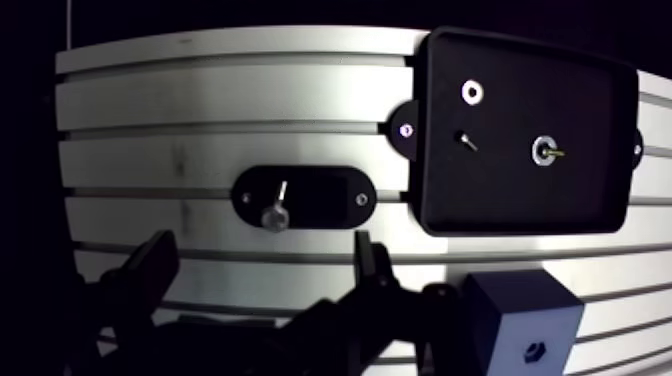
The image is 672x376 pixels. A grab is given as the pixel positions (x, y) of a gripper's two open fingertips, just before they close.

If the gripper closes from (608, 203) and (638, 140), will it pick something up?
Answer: No

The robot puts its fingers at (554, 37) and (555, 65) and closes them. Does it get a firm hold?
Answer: Yes

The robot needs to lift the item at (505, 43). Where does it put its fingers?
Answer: [[540, 31], [541, 66]]

